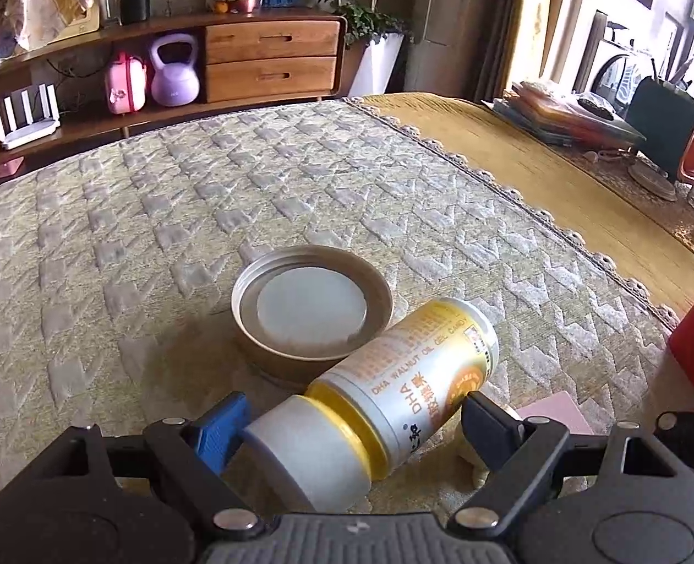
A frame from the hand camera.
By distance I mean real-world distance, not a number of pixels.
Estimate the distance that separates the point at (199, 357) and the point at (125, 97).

1.348 metres

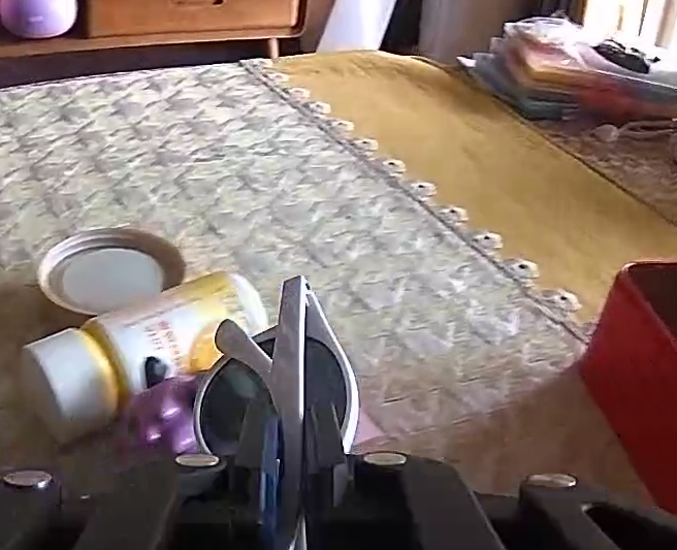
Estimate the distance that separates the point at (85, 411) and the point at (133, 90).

0.383 metres

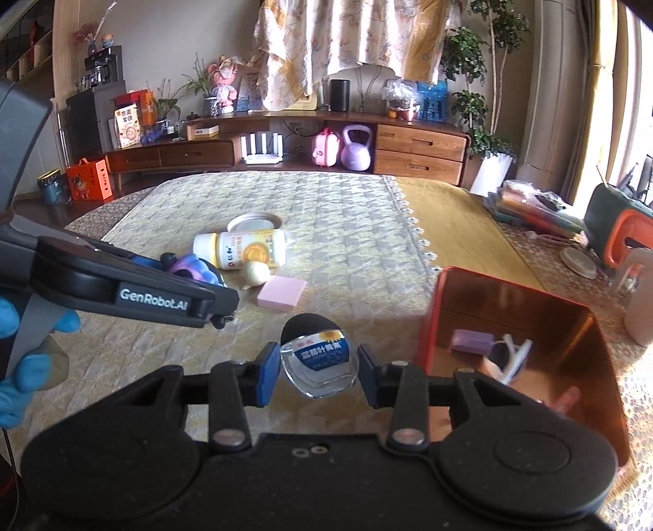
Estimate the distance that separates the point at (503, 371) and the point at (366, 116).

1.668 metres

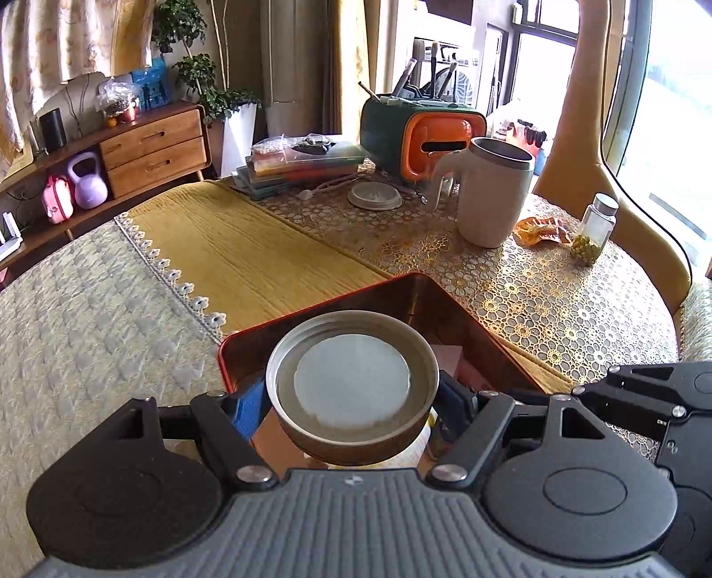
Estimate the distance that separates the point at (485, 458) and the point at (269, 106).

1.855 metres

